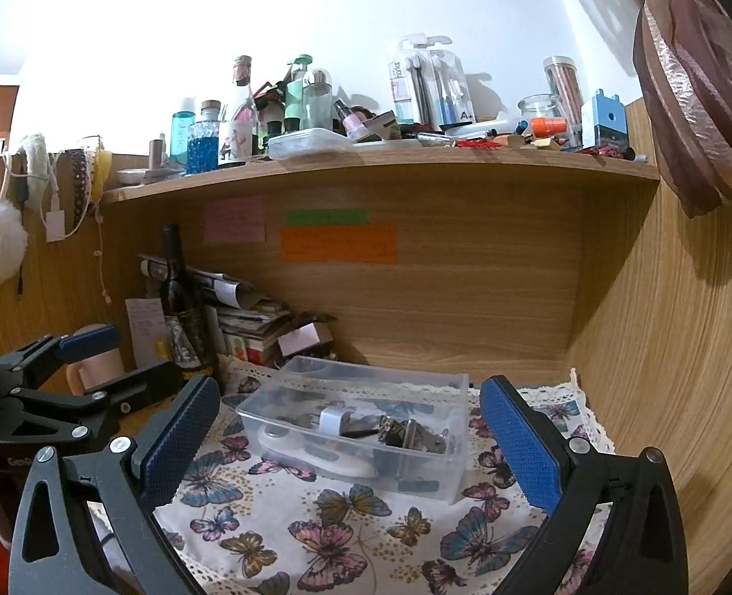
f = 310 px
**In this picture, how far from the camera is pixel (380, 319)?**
Roughly 53.9 centimeters from the viewpoint.

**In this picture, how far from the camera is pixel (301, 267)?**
Roughly 54.6 centimeters from the viewpoint.

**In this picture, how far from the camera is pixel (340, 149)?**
Roughly 26.8 centimeters from the viewpoint.

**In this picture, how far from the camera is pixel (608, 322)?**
Roughly 33.0 centimeters from the viewpoint.

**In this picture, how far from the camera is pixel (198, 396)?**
Roughly 9.0 centimeters from the viewpoint.

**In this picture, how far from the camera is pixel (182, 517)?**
Roughly 22.6 centimeters from the viewpoint.

